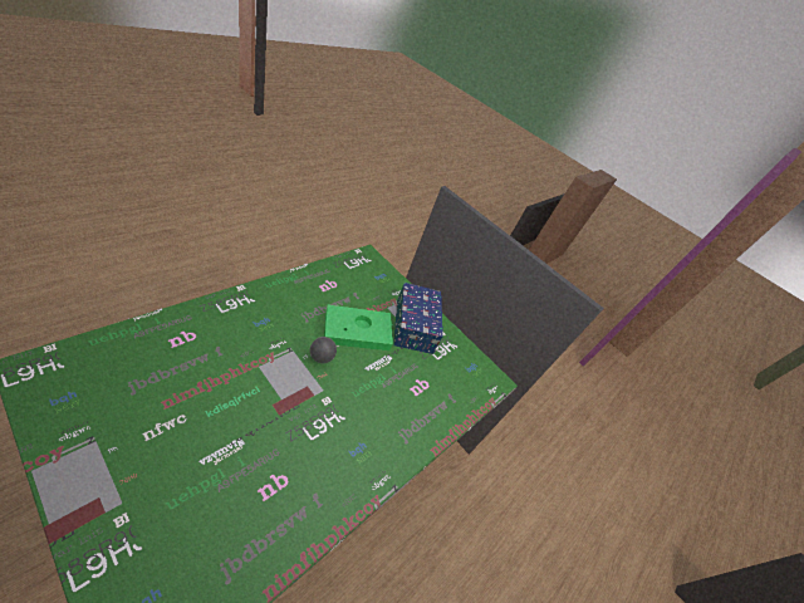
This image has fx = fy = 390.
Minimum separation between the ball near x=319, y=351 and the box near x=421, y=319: 14.7 centimeters
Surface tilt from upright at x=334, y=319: 90°
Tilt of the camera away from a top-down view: 48°
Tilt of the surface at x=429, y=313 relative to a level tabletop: 0°
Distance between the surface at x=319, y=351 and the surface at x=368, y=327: 16.7 centimeters
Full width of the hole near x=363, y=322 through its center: 4.1 centimeters
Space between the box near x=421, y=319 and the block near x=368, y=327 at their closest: 1.0 centimeters
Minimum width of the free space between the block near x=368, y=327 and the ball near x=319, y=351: 1.1 centimeters
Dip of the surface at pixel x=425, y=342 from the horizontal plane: 90°
